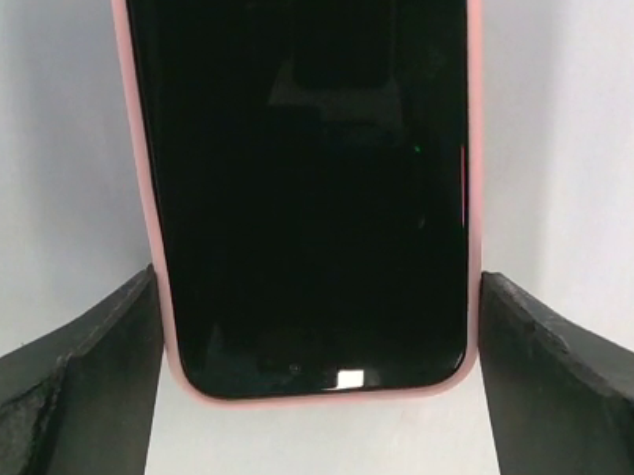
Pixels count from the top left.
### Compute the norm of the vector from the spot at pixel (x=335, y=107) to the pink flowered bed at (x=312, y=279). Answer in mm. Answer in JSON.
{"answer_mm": null}

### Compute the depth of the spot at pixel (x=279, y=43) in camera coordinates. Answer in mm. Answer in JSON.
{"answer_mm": 125}

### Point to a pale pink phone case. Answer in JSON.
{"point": [296, 397]}

